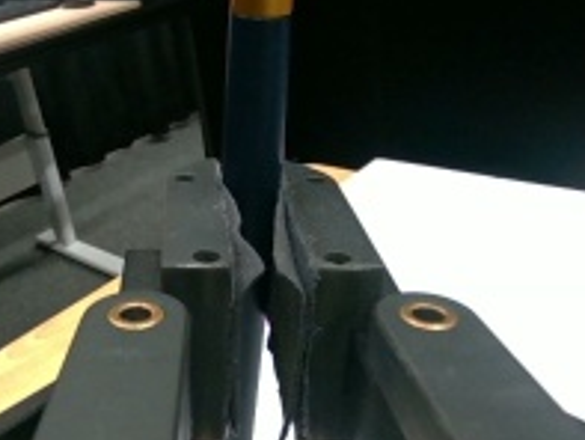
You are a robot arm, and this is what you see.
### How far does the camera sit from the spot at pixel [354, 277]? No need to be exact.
8 centimetres

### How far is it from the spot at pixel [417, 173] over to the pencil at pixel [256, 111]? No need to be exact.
58 centimetres

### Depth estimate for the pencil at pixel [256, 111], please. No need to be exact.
10 centimetres

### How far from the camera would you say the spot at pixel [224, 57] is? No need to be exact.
149 centimetres

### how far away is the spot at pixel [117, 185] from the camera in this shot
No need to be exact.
231 centimetres

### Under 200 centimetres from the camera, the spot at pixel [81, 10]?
yes

